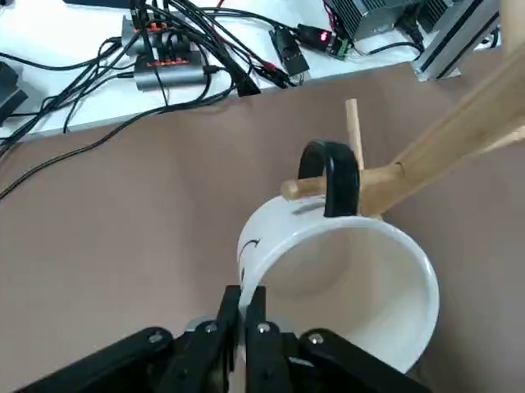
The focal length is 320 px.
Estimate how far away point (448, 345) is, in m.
0.37
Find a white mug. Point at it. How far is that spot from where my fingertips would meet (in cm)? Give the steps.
Where the fingertips would meet: pixel (247, 304), depth ≈ 15.6 cm
White mug: pixel (341, 272), depth ≈ 21.0 cm
Ahead = object depth - fingertip depth = 21.0 - 15.6 = 5.4 cm
Right of the fingertips ≈ 5.9 cm
Down from the fingertips ≈ -0.4 cm
Straight-line distance = √(ahead² + right² + down²) = √(5.4² + 5.9² + (-0.4)²) = 8.0 cm
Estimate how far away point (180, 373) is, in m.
0.08
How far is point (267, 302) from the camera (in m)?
0.20
